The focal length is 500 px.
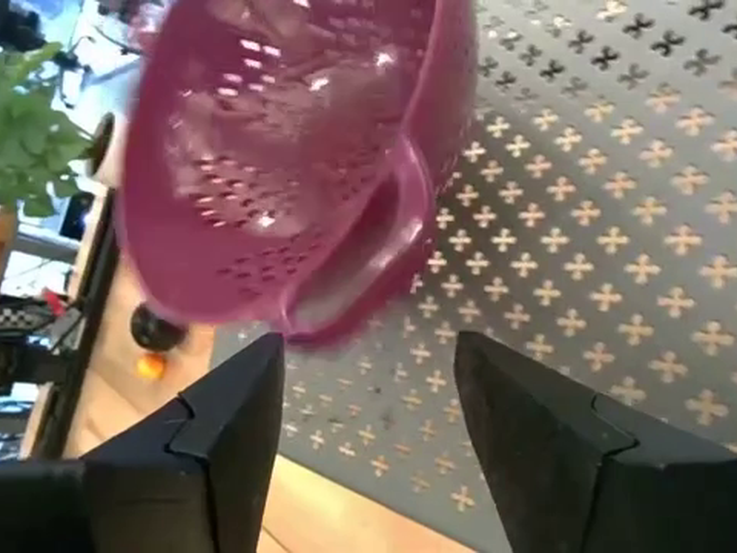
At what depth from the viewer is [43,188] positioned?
1.844 ft

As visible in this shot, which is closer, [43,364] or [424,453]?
[424,453]

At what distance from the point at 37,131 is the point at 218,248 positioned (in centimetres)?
46.4

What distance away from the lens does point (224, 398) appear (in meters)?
0.073

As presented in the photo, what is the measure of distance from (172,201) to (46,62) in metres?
0.548

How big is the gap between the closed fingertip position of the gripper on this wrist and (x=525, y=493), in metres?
0.040

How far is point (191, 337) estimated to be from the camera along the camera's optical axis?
0.526m

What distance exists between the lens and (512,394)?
0.272ft

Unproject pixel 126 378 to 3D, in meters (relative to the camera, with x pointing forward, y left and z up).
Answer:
(0.606, 0.302, -0.128)

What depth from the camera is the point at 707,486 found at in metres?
0.048

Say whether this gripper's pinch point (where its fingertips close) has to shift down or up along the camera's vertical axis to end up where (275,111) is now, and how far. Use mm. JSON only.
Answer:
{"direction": "up", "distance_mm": 87}

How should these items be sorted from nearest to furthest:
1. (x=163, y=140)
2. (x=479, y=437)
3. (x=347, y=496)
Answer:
(x=479, y=437)
(x=163, y=140)
(x=347, y=496)

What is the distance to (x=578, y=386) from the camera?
0.270ft

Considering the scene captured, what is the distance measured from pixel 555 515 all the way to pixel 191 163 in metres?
0.183

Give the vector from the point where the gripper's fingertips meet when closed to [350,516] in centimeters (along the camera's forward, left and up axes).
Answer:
(23.1, 1.5, -14.5)

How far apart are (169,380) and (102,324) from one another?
0.230 meters

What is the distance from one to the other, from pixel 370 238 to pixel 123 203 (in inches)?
4.53

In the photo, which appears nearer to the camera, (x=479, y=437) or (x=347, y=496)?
(x=479, y=437)

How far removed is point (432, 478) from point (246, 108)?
191 mm

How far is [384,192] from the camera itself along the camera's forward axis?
0.375 feet

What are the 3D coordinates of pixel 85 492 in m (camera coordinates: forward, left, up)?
(0.034, 0.020, -0.015)

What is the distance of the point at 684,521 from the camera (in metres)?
0.051

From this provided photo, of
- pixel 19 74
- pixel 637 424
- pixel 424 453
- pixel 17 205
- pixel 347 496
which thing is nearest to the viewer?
pixel 637 424

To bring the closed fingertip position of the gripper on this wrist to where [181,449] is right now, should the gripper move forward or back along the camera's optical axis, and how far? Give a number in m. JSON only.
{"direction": "back", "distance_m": 0.051}

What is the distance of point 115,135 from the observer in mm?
602

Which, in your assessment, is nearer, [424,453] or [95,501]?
[95,501]

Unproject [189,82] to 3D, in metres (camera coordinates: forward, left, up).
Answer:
(0.204, 0.075, 0.081)
